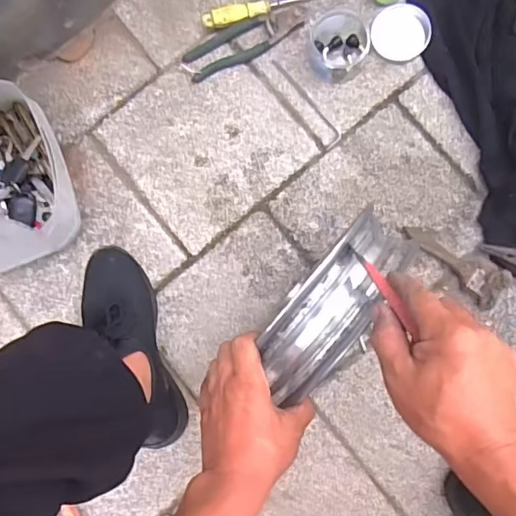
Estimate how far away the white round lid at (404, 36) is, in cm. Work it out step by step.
Edge pixels: (370, 33), (431, 33)
True size parallel to the image plane: about 9.0 cm
Size in pixels = 431 - 370 = 61 px
Focal length: about 530 px
Distance from the camera = focal length * true size / size in pixels = 530 * 9.0 / 61 = 78.2 cm
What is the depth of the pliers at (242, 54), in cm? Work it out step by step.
Edge pixels: (192, 76), (304, 25)
True size parallel to the image plane: about 18.4 cm
Size in pixels = sqrt((304 - 192)^2 + (76 - 25)^2) = 123 px
Distance from the camera = focal length * true size / size in pixels = 530 * 18.4 / 123 = 79.3 cm
